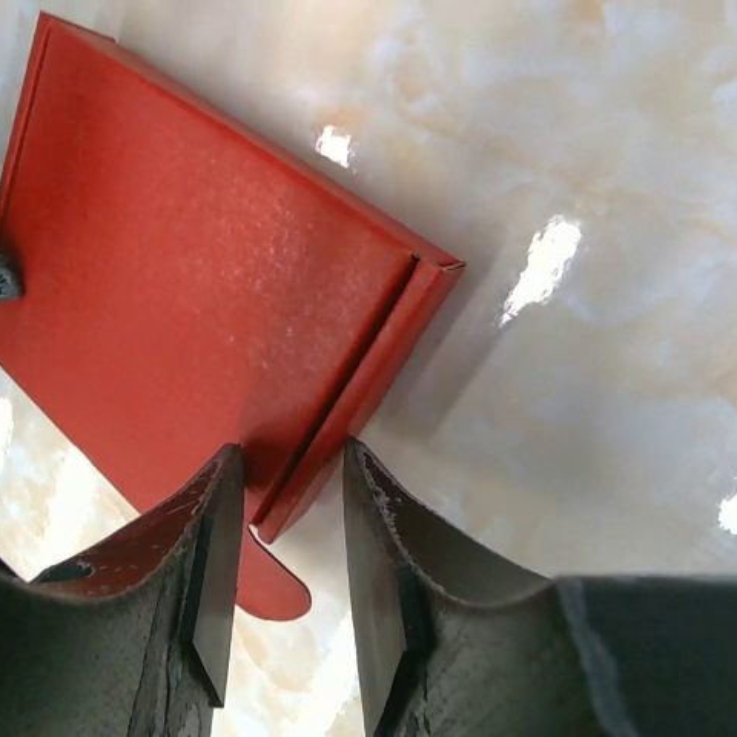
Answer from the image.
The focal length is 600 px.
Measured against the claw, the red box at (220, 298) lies left.
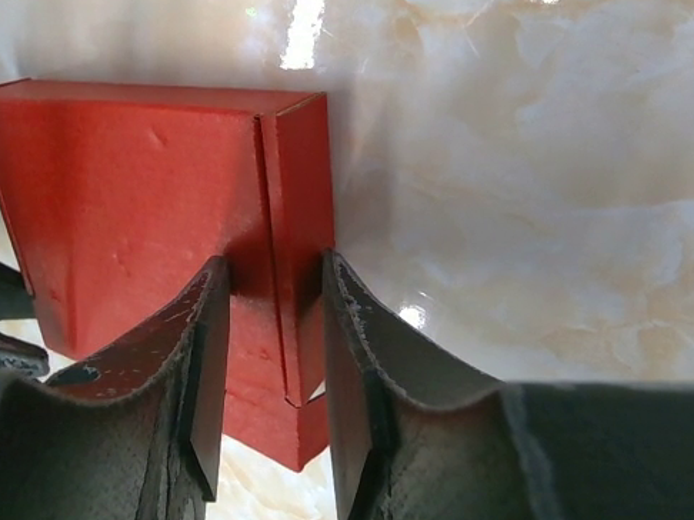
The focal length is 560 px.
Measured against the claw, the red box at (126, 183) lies left.
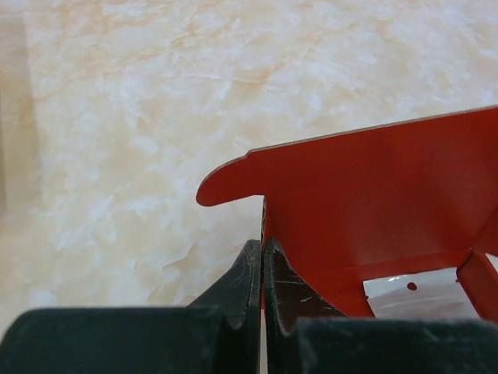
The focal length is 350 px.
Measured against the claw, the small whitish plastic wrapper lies right.
